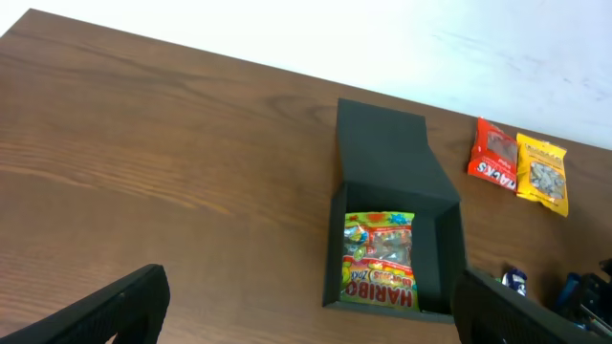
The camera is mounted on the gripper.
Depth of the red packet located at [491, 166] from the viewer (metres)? About 0.615 m from the camera.
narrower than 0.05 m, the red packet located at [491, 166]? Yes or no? no
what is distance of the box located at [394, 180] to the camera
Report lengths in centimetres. Depth: 51.1 cm.
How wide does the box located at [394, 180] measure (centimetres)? Looks like 21.2 cm.
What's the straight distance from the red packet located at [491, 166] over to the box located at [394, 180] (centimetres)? The distance is about 24.9 cm.
